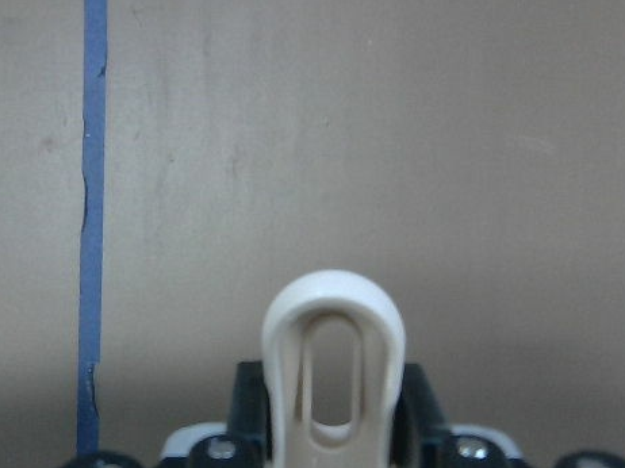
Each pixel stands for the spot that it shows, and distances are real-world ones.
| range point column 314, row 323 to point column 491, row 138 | 0.146 m |
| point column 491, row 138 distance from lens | 0.255 m |
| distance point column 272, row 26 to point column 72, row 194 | 0.113 m |
